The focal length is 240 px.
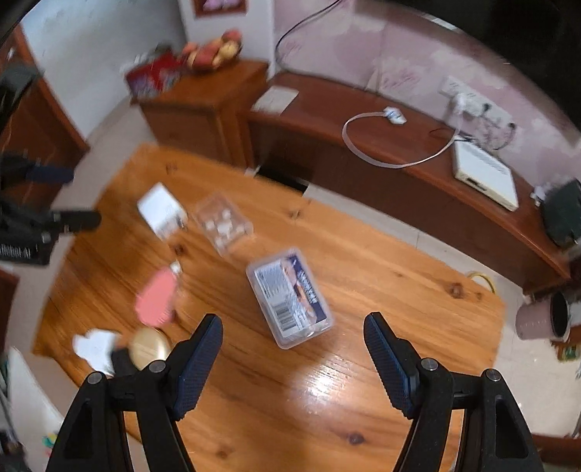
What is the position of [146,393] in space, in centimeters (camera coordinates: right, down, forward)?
(-4.6, 4.9, 5.4)

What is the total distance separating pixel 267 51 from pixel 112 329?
1071mm

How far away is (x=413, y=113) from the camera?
83.7 centimetres

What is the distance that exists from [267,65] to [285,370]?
1.039 metres

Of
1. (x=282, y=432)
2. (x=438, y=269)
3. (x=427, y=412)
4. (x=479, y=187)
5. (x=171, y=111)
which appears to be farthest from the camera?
(x=171, y=111)

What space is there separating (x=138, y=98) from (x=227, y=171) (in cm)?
81.9

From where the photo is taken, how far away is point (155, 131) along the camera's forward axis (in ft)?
3.016

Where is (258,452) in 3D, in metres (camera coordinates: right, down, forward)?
(-0.035, 0.223, 0.171)

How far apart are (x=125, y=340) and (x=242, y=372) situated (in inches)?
5.91

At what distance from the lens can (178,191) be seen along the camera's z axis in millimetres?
300

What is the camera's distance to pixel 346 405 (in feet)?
0.640

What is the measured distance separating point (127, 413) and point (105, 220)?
0.272 m

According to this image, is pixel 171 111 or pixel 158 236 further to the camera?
pixel 171 111

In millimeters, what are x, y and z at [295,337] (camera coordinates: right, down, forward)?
(4, 88, 197)

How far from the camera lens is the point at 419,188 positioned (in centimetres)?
76.3

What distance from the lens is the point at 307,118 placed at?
30.90 inches

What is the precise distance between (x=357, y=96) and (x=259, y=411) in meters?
1.071

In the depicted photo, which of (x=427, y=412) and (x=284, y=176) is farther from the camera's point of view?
(x=284, y=176)

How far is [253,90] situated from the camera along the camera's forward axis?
2.720 feet

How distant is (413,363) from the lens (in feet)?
0.226

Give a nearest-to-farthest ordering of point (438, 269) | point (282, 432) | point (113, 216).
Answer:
point (282, 432), point (438, 269), point (113, 216)

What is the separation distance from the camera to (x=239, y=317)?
0.234m

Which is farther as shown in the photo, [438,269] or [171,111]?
[171,111]
